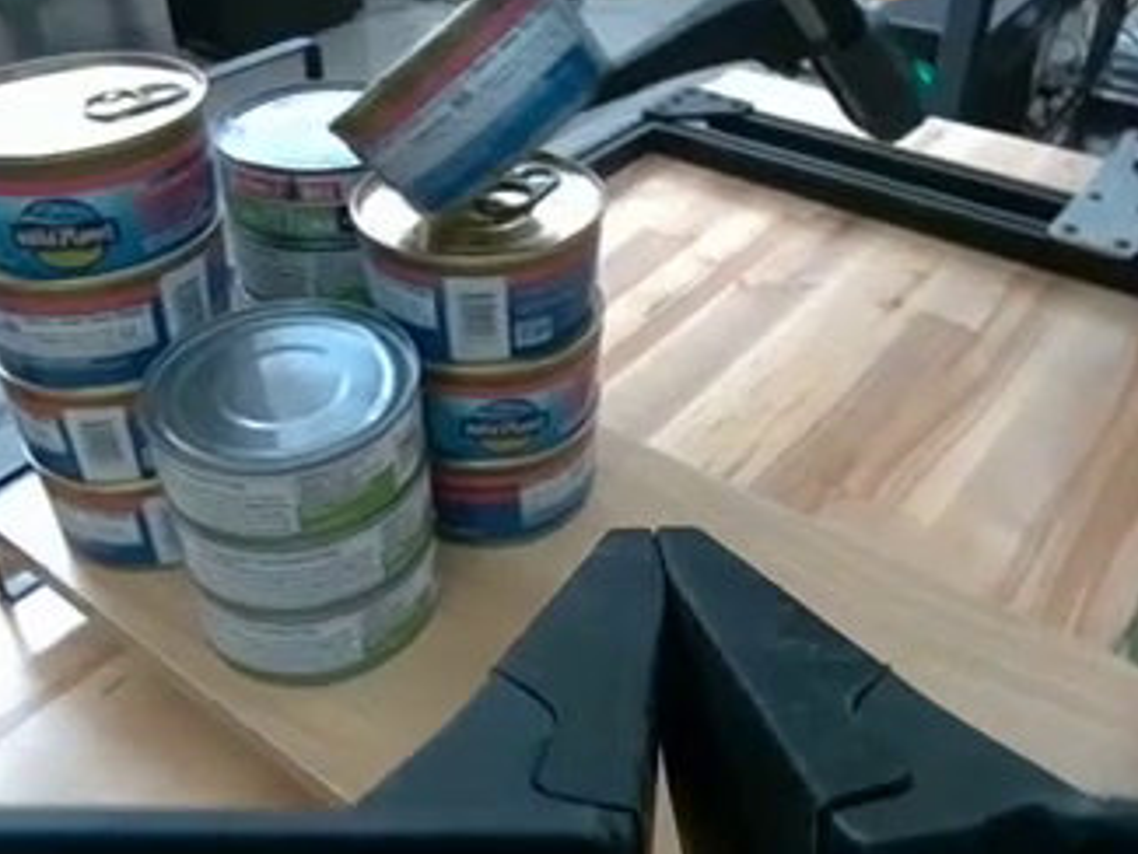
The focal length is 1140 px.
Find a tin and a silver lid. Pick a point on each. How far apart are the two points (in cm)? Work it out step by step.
Tin: at (57, 134), depth ~ 33.4 cm
Silver lid: at (285, 383), depth ~ 34.8 cm
Gap in the image plane ~ 9.8 cm
Depth gap = 34.8 - 33.4 = 1.4 cm
Distance = sqrt(gap in the image plane**2 + depth gap**2) = sqrt(9.8**2 + 1.4**2) = 9.9 cm
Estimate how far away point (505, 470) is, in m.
0.400
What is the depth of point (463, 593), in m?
0.403
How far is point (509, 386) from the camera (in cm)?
38.0
